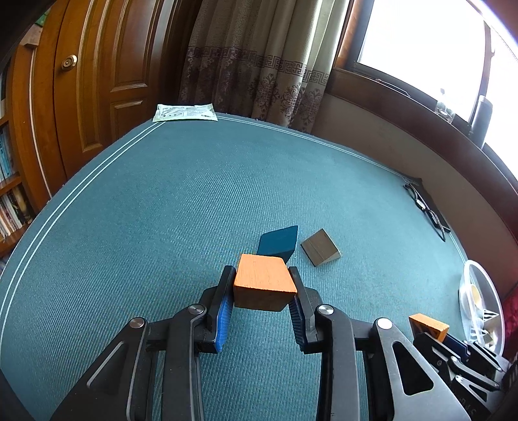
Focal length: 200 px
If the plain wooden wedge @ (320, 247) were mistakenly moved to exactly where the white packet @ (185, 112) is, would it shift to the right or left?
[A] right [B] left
[B]

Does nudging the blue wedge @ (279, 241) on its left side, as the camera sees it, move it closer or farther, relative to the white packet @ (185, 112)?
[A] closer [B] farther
[B]

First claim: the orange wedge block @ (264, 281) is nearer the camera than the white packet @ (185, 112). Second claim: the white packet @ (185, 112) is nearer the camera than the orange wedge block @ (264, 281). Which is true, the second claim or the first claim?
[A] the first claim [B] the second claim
[A]

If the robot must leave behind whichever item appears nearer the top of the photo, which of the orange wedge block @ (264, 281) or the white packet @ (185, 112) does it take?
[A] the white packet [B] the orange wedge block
[B]

